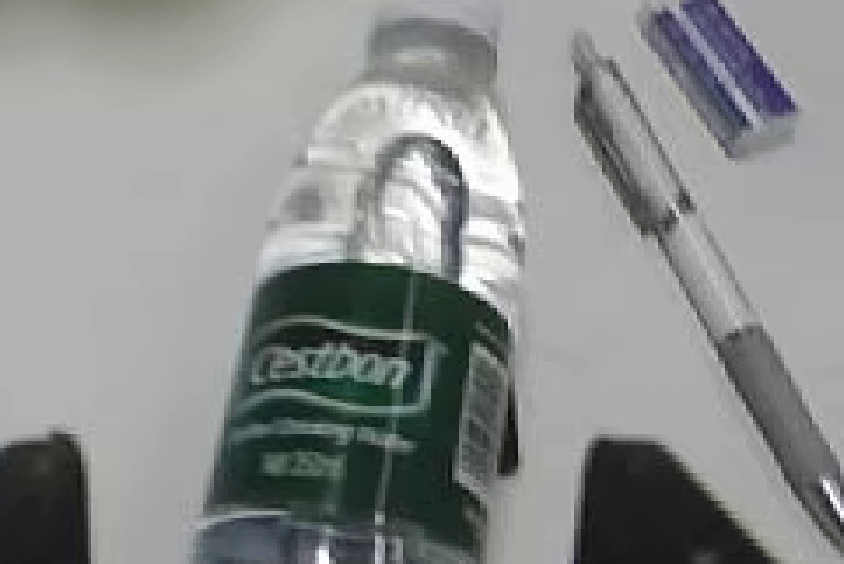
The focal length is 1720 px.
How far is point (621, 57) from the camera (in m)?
0.47
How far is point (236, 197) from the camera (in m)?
0.43
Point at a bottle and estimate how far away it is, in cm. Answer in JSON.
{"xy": [379, 380], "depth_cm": 34.6}
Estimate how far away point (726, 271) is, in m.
0.42
